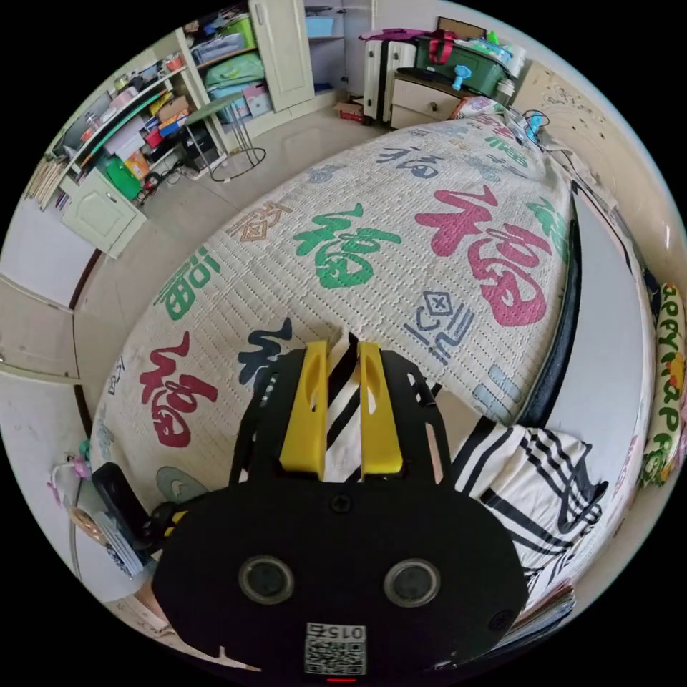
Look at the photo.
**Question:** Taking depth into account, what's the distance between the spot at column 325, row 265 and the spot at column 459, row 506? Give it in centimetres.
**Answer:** 21.3

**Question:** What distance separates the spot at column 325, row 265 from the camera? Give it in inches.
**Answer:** 8.0

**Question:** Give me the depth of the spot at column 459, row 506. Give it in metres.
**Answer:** 0.041

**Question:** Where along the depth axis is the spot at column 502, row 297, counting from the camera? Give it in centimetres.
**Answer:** 18.4

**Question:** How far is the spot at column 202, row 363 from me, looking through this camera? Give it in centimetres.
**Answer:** 18.9

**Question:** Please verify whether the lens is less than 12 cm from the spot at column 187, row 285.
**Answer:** nope

